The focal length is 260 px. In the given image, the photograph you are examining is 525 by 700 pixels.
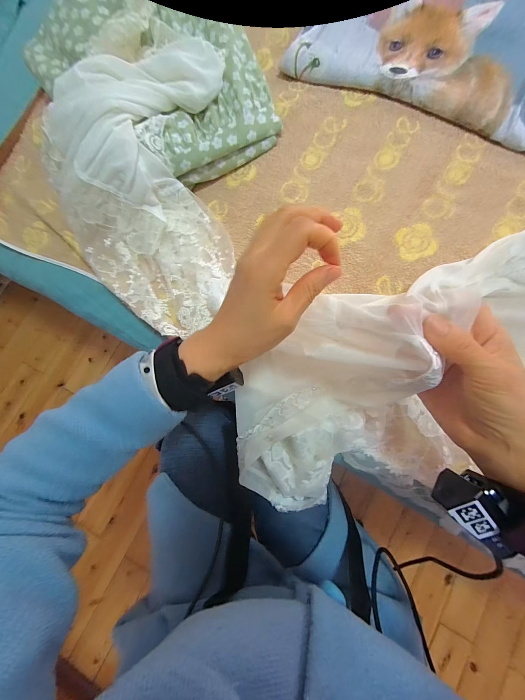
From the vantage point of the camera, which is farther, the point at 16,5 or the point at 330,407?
the point at 16,5

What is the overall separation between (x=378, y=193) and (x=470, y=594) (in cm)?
98.8

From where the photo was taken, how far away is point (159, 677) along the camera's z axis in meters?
0.118

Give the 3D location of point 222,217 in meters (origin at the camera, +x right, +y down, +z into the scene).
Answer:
(-0.059, -0.195, 0.387)

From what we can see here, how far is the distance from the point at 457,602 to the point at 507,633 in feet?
0.401

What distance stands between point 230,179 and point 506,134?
1.232 ft

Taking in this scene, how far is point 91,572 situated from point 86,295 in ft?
2.720

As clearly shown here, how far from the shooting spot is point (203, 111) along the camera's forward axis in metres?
0.370

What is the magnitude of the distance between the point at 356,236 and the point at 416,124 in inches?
7.38

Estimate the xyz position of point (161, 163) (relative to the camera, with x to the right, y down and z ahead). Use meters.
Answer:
(-0.133, -0.244, 0.343)

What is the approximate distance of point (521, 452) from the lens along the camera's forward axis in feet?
0.584

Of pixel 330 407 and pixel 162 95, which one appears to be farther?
pixel 162 95

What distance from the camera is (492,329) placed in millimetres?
193

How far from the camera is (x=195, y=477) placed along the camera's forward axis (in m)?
0.348

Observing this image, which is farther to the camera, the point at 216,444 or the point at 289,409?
the point at 216,444

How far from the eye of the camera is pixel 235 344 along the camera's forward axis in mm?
193

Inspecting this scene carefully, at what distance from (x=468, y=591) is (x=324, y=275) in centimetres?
97.9

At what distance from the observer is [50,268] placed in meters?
0.420

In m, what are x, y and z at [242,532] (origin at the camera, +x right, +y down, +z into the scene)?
(-0.028, 0.255, 0.365)

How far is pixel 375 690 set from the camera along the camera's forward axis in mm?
150

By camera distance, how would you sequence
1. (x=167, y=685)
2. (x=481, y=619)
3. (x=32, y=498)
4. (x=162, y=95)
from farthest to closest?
(x=481, y=619), (x=162, y=95), (x=32, y=498), (x=167, y=685)

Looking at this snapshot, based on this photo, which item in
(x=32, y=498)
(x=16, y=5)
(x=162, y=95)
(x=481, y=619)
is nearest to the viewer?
(x=32, y=498)

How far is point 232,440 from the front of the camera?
0.372 metres
